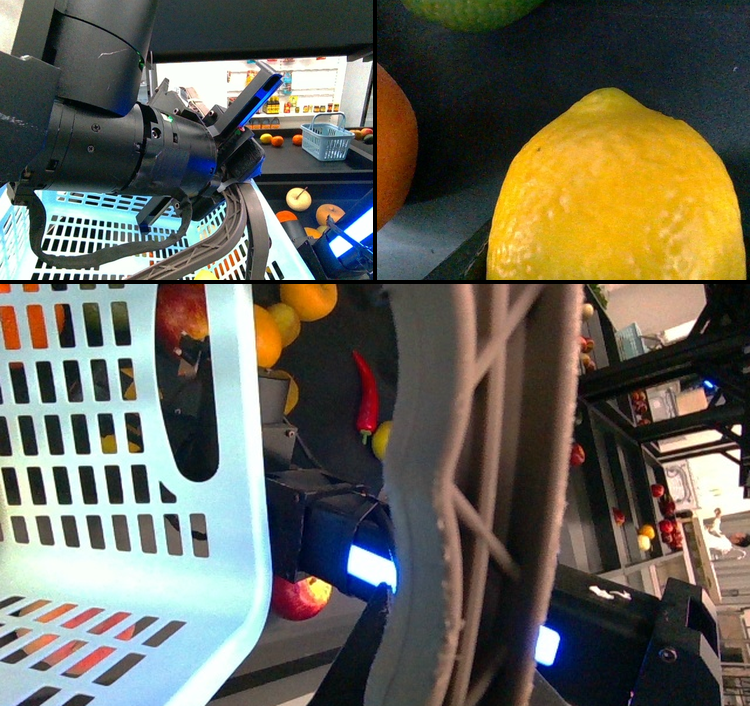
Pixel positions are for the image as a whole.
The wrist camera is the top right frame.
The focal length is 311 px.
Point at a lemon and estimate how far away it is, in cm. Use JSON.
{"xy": [617, 229], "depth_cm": 6.1}
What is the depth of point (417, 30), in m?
0.14
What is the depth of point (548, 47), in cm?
12.7
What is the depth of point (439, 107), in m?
0.14
